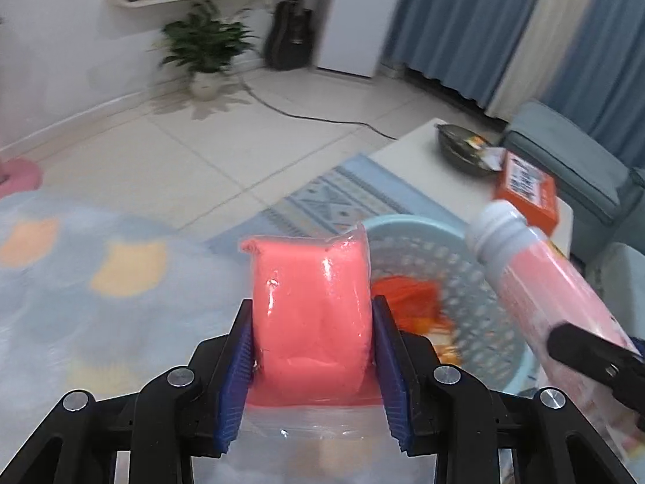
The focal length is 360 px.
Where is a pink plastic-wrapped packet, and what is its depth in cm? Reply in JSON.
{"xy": [310, 305], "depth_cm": 10.3}
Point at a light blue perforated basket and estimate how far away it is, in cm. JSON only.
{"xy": [467, 299], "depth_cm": 47.2}
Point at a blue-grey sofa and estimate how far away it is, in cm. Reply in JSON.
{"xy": [625, 206], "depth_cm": 125.3}
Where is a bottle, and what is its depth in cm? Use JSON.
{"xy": [549, 288], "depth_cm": 14.5}
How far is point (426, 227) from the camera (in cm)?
46.4
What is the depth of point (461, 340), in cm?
47.4
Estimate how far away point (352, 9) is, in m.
2.170
